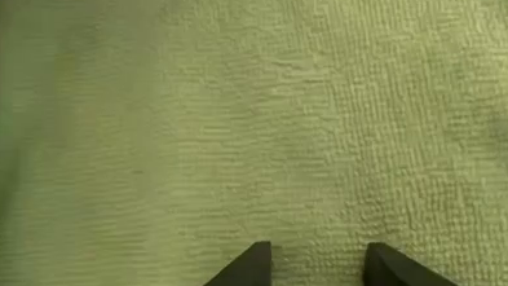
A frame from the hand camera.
the towel at (321, 100) depth along approach from the jaw tips	2.7 cm
